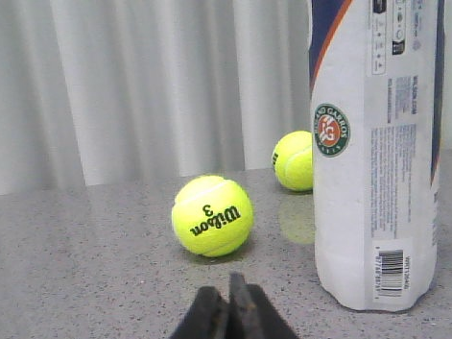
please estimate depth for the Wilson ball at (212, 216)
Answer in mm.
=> 367 millimeters.
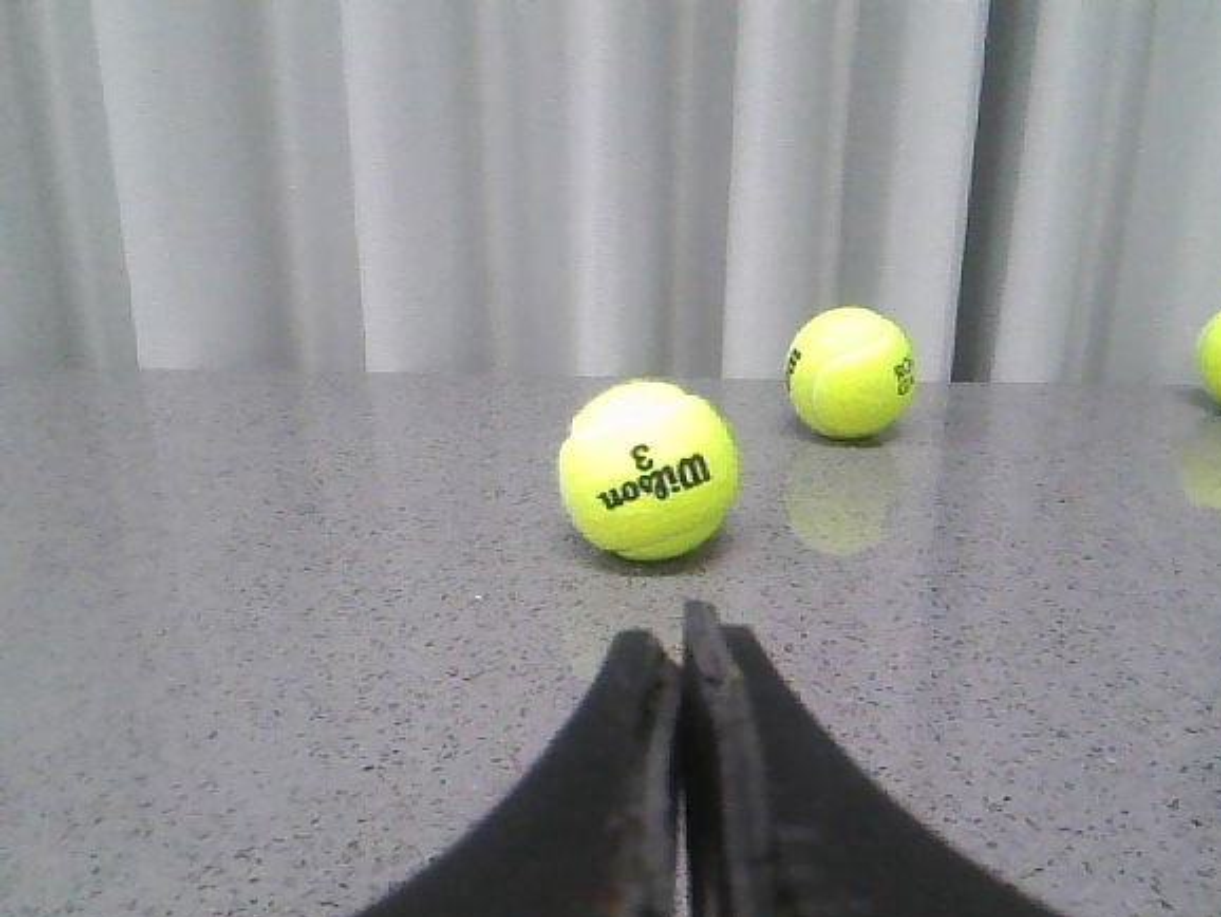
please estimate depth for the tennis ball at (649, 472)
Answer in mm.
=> 366 millimeters.
